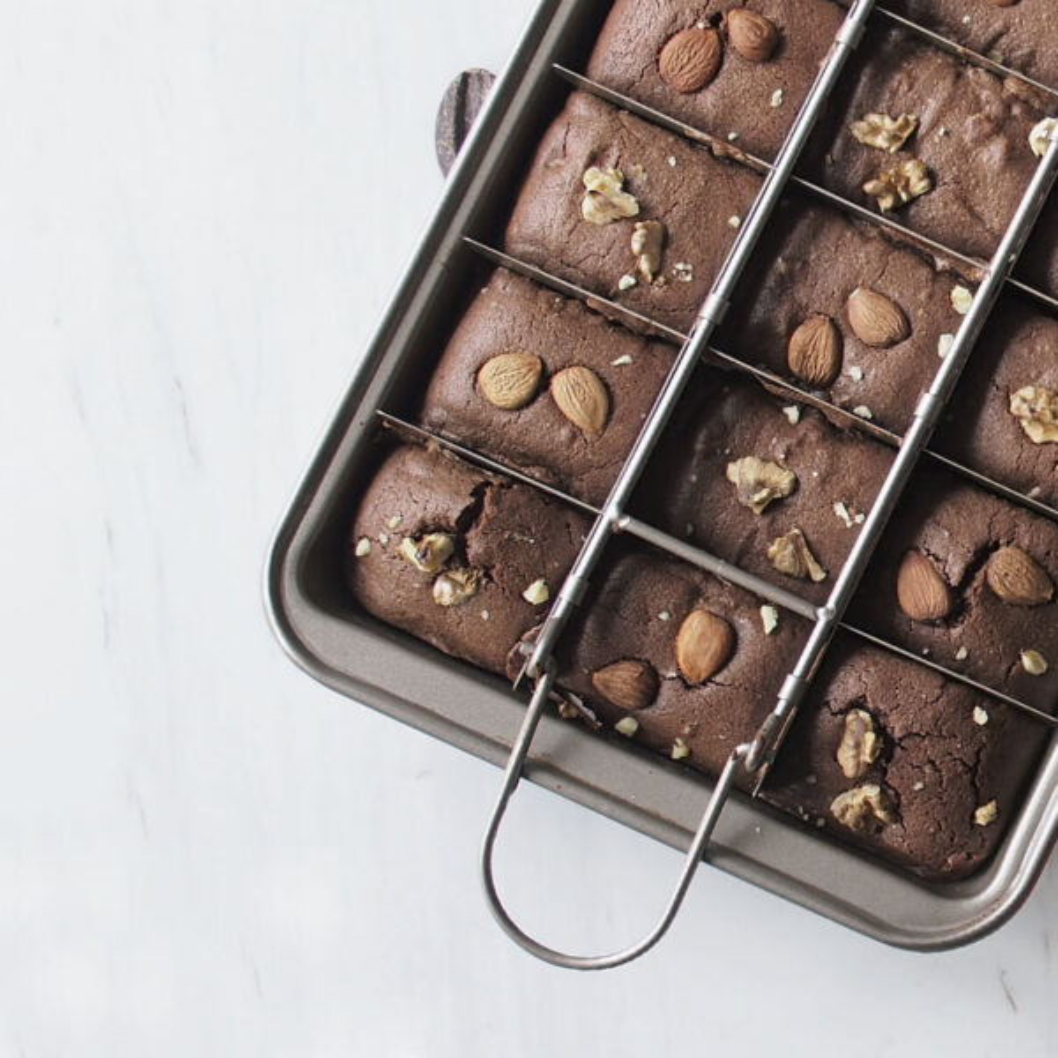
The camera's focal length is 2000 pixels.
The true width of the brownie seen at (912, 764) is sixty-eight millimetres.
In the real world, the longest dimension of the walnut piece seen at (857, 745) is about twenty millimetres.
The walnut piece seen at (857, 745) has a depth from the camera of five hundred eighty millimetres.
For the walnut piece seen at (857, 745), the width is eleven millimetres.
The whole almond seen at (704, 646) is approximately seventeen millimetres in width.
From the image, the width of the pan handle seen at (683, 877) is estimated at sixty-two millimetres.
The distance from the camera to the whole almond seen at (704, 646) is five hundred eighty millimetres.
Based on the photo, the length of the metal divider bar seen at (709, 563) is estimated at two hundred eleven millimetres.
